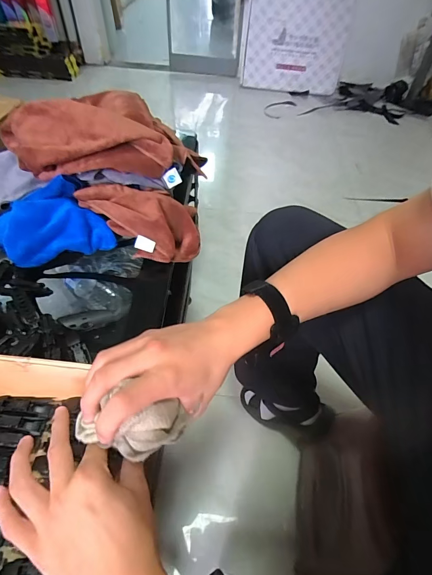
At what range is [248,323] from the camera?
0.324 metres

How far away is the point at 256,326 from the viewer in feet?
1.071

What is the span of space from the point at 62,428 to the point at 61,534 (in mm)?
82

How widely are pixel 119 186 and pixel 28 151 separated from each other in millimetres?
145

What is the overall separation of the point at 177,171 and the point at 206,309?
546mm

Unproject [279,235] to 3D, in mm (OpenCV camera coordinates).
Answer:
(92, -76, 466)

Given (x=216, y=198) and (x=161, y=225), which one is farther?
(x=216, y=198)

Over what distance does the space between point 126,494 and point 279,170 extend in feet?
5.724

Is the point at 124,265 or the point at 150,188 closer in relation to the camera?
the point at 150,188

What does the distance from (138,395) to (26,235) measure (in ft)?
1.398

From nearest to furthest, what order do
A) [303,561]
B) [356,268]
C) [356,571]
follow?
[356,268] → [356,571] → [303,561]

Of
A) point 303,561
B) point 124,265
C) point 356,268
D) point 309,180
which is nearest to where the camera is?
point 356,268

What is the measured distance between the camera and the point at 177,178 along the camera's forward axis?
64.0 centimetres

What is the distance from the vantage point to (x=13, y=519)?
0.260m

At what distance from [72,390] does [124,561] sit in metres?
0.217

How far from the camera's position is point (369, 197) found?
1.581 meters

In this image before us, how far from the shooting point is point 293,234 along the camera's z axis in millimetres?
463

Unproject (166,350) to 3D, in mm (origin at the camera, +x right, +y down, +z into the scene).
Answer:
(-43, 55, 279)

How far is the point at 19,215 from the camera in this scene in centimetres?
53.7

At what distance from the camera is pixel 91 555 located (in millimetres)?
228

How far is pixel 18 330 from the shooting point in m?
0.475

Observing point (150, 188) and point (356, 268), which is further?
point (150, 188)

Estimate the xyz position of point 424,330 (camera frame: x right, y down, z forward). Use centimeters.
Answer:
(27.4, 5.6, 42.4)
